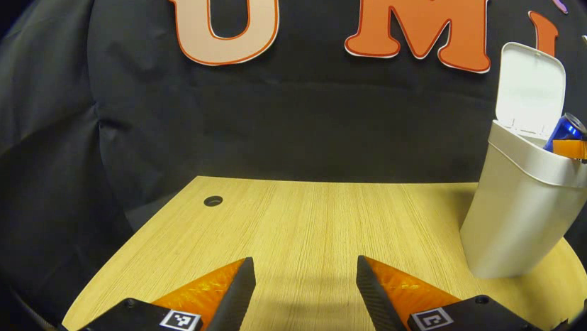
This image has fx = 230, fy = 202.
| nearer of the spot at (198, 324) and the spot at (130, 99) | the spot at (198, 324) |
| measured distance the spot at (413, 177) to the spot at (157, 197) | 80cm |
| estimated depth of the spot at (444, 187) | 58cm |
